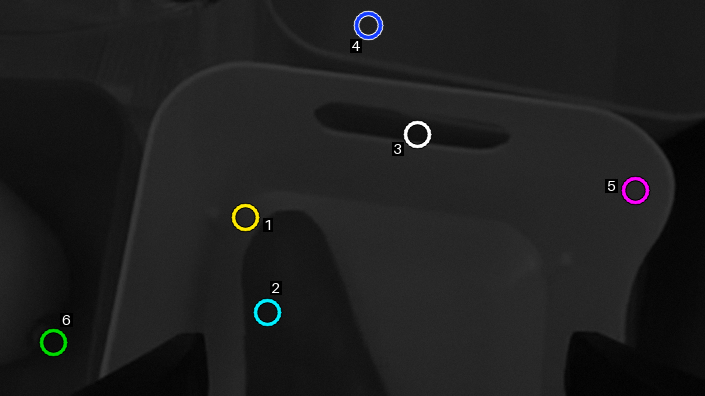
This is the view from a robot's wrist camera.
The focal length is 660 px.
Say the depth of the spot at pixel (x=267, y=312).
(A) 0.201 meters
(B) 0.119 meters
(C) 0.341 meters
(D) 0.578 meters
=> A
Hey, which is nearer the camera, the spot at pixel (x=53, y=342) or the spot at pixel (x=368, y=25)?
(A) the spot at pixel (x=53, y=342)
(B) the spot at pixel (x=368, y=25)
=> A
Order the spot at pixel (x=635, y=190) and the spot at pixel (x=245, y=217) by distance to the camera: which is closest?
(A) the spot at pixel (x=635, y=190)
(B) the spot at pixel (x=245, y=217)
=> A
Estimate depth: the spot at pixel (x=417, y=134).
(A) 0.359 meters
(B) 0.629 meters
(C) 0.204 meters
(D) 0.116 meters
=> C
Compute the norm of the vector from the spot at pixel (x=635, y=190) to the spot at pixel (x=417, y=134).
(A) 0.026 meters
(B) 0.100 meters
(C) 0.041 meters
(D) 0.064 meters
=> D
